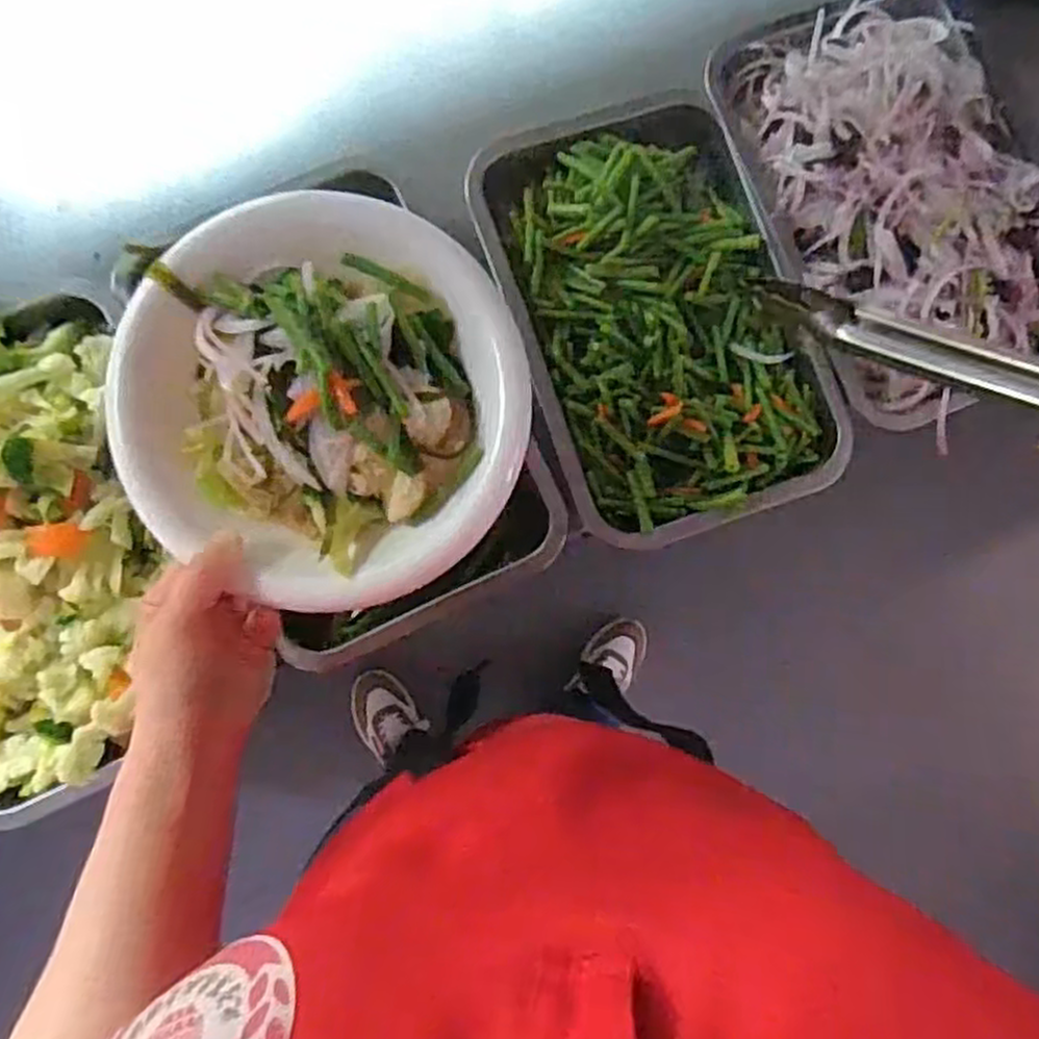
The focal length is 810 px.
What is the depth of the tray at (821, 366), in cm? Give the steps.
Edges: (594, 110), (740, 521)
Real size ≈ 30.4 cm
Apparent size = √((740 - 594)² + (521 - 110)²) = 436 px
Depth = focal length · real size / apparent size = 810 · 30.4 / 436 = 56.5 cm
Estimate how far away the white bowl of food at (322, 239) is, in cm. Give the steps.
Edges: (104, 402), (531, 402)
Real size ≈ 21.8 cm
Apparent size = 531 - 104 = 427 px
Depth = focal length · real size / apparent size = 810 · 21.8 / 427 = 41.4 cm
